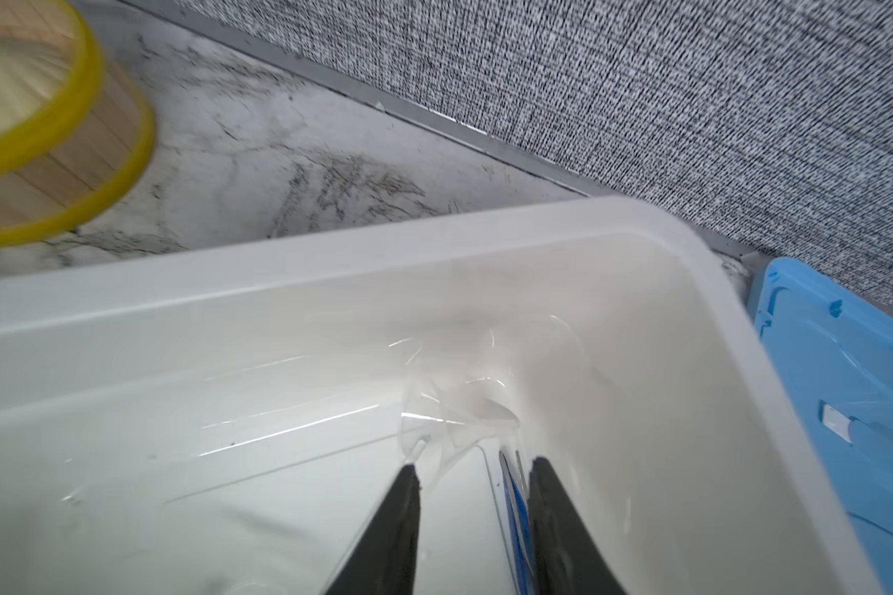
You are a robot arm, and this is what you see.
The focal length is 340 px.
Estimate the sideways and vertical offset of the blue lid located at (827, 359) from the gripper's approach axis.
right 33.4cm and down 11.2cm

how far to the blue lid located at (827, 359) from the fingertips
~40.1cm

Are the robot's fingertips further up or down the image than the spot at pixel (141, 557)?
up

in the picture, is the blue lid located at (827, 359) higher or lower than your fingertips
higher

